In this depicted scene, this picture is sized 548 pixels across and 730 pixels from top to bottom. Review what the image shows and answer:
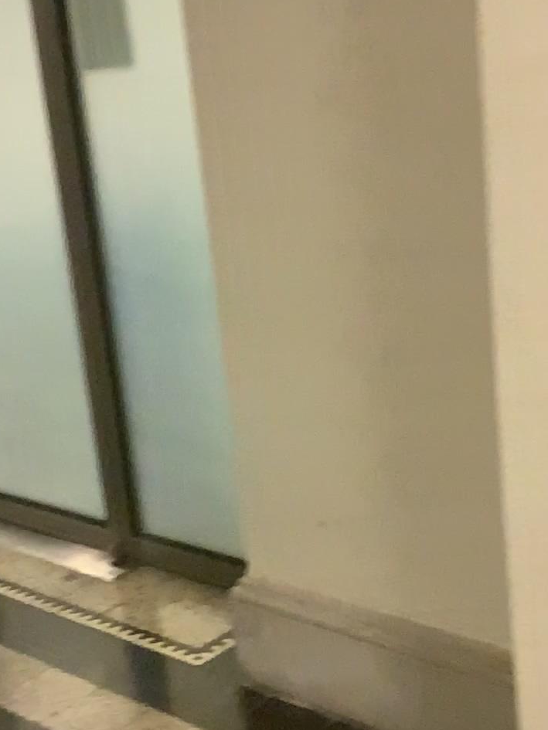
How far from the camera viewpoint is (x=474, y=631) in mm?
2548

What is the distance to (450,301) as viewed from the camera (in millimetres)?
2387

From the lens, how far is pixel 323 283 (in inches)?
102

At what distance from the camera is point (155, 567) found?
3701 millimetres

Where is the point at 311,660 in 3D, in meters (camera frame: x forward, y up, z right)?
(2.87, -0.69, 0.09)

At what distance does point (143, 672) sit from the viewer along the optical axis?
3.11 meters

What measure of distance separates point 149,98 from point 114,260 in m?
0.51

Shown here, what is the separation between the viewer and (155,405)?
362cm

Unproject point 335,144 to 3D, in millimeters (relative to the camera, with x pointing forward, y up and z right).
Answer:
(2494, 444, 123)

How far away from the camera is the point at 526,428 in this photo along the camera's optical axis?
191cm

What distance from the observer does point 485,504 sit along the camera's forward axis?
2467 millimetres

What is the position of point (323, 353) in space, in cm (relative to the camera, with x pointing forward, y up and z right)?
(264, 2, 11)

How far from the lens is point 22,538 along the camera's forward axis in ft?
13.3
